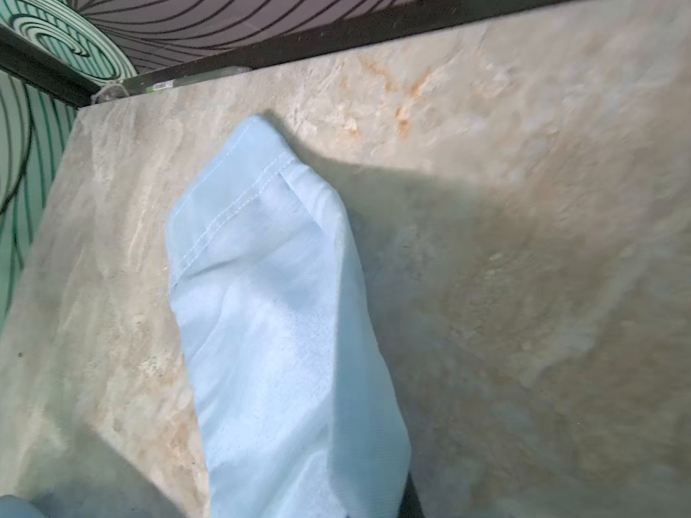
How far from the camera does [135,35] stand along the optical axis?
1.123 feet

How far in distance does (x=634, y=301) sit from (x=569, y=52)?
0.09 meters

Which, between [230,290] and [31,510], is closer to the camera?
[230,290]

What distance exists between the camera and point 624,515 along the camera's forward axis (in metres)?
0.09

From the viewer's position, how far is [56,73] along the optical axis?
0.44 metres

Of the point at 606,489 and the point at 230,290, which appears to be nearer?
the point at 606,489

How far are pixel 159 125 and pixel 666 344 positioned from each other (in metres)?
0.35

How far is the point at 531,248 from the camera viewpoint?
0.12 meters

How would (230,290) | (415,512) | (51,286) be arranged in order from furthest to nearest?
(51,286) → (230,290) → (415,512)

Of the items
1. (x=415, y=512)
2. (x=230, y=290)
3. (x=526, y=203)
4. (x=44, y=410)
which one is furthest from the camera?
(x=44, y=410)

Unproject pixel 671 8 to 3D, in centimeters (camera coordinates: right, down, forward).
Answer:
(11.4, -8.2, 11.5)

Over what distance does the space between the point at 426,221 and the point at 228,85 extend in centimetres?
19.2

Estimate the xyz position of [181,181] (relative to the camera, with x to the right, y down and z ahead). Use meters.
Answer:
(-0.115, -0.051, 0.268)

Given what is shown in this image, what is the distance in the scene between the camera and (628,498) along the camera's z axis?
0.09 m

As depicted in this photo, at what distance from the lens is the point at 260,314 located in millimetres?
175

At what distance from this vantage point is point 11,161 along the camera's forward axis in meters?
0.43

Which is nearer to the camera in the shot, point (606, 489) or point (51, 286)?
point (606, 489)

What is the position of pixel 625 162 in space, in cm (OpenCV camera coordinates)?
(9.5, -3.0, 11.1)

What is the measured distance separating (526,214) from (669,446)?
0.256ft

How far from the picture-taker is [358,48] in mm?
199

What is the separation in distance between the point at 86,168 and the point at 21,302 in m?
0.14

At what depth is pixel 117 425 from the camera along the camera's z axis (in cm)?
23.8

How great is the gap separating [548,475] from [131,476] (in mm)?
229
